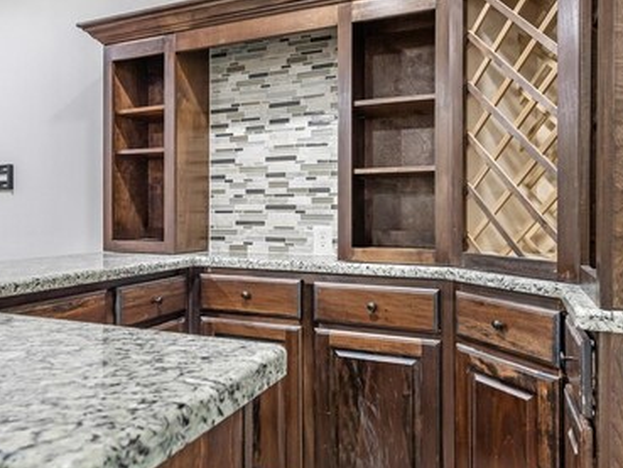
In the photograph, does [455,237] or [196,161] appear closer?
[455,237]

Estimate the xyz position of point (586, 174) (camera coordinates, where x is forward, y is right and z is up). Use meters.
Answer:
(1.65, 0.71, 0.16)

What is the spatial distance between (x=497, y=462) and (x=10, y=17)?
3.43 metres

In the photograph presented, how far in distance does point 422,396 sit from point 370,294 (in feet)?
1.21

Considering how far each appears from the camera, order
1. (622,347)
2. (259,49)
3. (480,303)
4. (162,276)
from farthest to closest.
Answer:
(259,49) > (162,276) > (480,303) > (622,347)

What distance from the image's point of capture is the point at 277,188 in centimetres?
277

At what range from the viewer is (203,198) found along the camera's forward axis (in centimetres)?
287

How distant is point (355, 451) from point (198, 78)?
1.76 metres

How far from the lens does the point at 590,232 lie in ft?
5.47

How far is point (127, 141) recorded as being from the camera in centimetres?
286

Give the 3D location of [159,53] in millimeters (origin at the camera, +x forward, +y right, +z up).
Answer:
(2659, -702, 834)

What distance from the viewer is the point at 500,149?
2014mm

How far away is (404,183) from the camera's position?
2521 millimetres

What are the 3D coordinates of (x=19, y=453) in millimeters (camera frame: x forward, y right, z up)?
(455, -228, -171)

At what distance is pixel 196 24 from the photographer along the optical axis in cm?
253

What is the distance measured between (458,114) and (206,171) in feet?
4.24

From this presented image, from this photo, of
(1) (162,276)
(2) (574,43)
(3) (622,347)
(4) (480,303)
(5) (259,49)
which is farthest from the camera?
(5) (259,49)

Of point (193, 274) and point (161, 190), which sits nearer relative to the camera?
point (193, 274)

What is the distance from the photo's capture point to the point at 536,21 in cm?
197

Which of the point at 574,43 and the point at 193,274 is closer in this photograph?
the point at 574,43

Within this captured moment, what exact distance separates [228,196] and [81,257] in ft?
2.45

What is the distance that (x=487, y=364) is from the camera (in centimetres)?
191

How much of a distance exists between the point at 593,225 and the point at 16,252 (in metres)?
3.05
